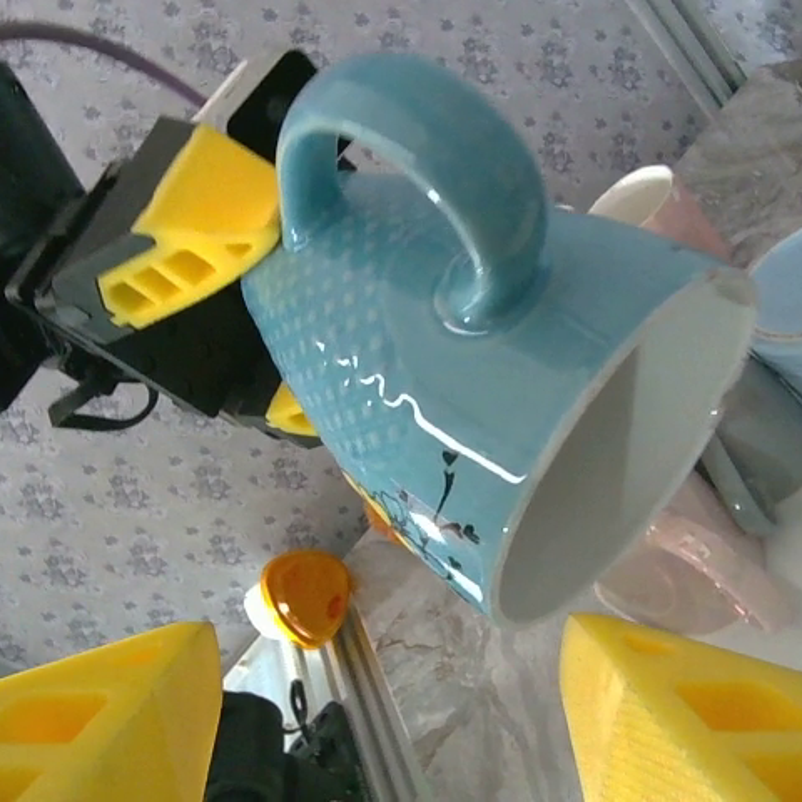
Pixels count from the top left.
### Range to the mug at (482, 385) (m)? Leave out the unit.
0.105

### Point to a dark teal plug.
dark teal plug not visible

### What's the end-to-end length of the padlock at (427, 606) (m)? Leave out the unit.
not visible

